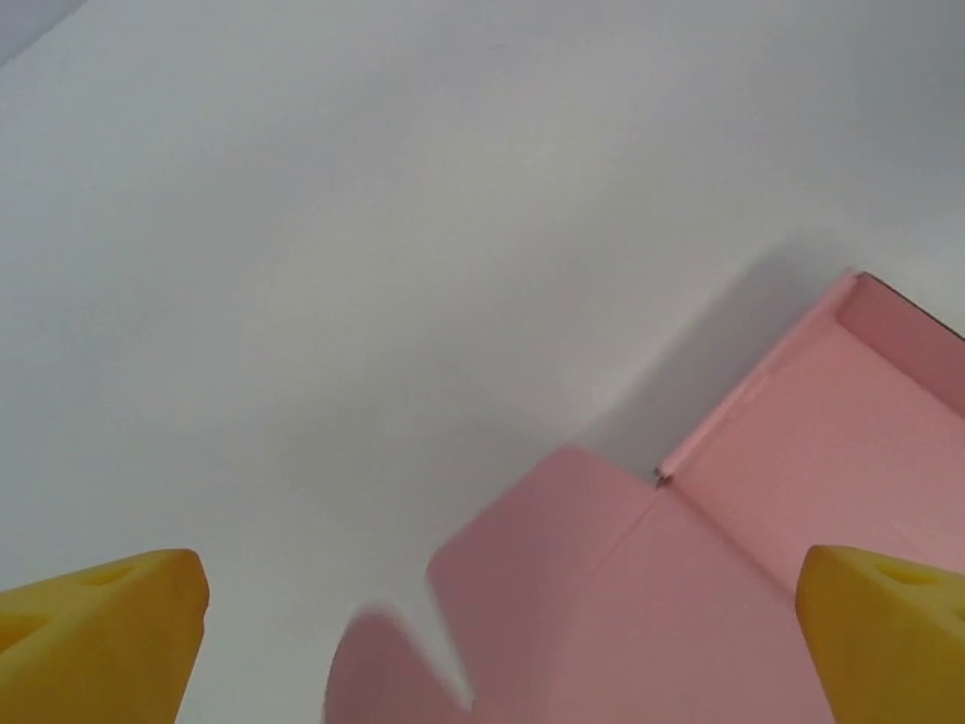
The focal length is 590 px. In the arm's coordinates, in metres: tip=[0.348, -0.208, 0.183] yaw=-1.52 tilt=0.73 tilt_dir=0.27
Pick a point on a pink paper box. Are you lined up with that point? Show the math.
Pink paper box: at (608, 596)
Going straight down, the gripper lands at: (564, 539)
Gap right in the image ≈ 0.017 m
Gap up in the image ≈ -0.023 m
Image right, in the arm's axes = (cos(yaw), sin(yaw)) = (cos(-1.52), sin(-1.52)) = (0.051, -0.999)
Image up, in the arm's axes = (-sin(yaw), cos(yaw)) = (0.999, 0.051)
Move = gap right × image right + gap up × image up = 0.017 × (0.051, -0.999) + (-0.023) × (0.999, 0.051) = (-0.022, -0.018) m
New position = tip + move = (0.348, -0.208) + (-0.022, -0.018) = (0.326, -0.226) m
Distance to move = √((-0.022)² + (-0.018)²) = 0.028 m
Lined up (within 0.02 m)? 0.028 ≥ 0.02, so no
